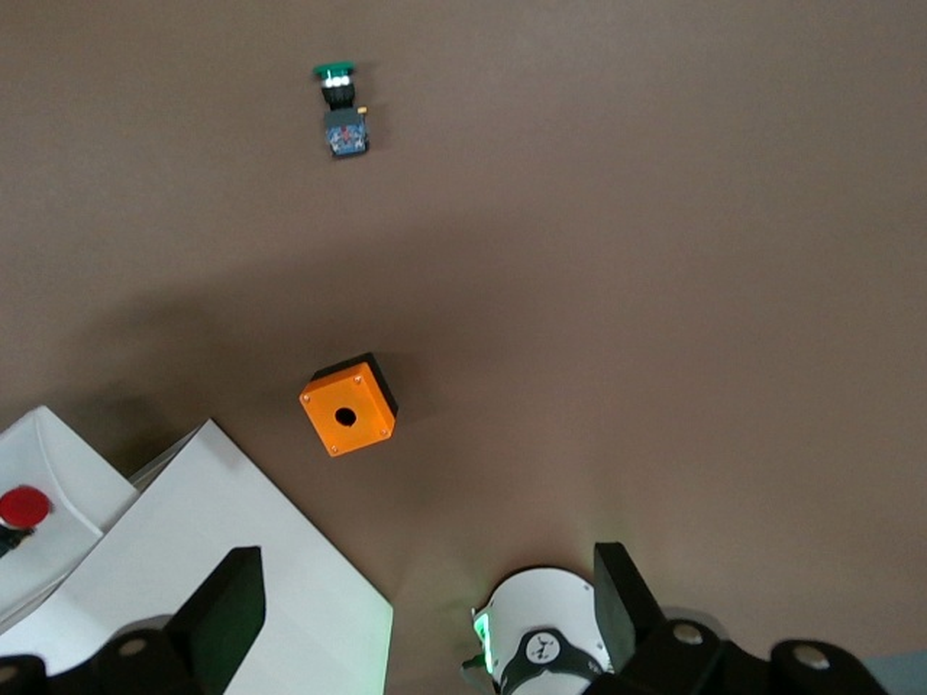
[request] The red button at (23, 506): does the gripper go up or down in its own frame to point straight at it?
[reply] down
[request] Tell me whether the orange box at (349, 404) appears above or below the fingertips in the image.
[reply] above
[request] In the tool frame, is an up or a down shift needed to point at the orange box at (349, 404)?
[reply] down
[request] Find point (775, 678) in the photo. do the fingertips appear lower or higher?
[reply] higher
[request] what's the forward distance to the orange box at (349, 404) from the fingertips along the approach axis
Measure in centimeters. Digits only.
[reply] 41.1
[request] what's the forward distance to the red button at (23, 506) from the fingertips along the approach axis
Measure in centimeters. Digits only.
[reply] 26.8
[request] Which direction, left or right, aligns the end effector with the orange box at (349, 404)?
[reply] left
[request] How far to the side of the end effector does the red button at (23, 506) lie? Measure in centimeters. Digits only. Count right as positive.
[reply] -33.6
